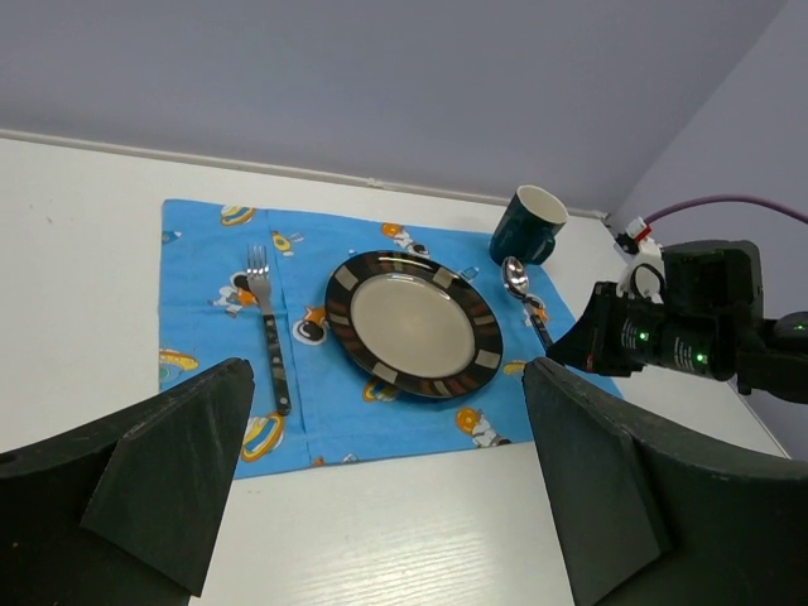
In the pointing direction, the distance still to close between the jaws and the plate at (x=405, y=316) is 290 mm.
The lateral move that lines the hand up with the plate at (x=405, y=316) is 5 mm to the right.
